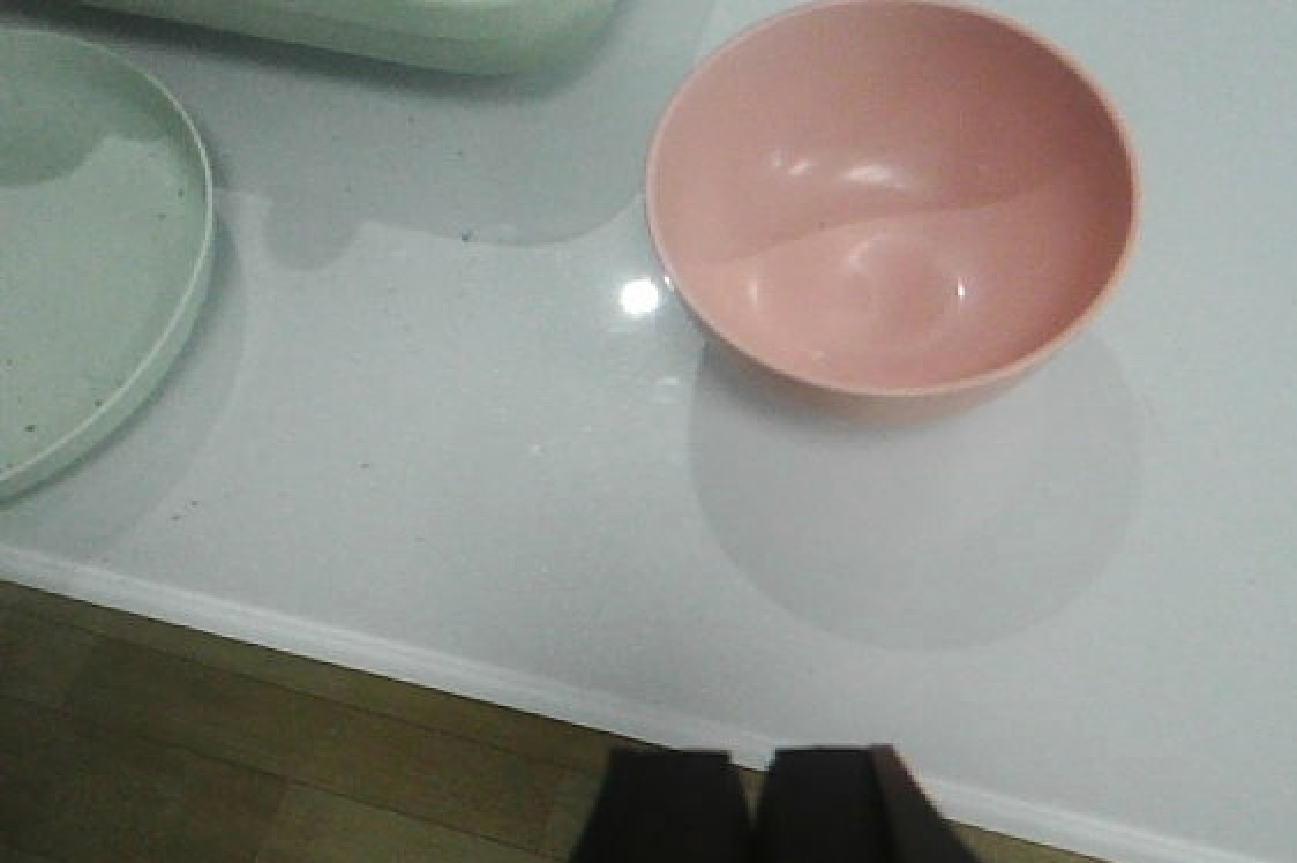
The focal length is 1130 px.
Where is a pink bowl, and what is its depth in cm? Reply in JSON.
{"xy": [894, 190], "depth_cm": 36.8}
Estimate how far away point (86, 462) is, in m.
0.348
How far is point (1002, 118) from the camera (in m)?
0.361
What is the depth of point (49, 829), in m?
1.091
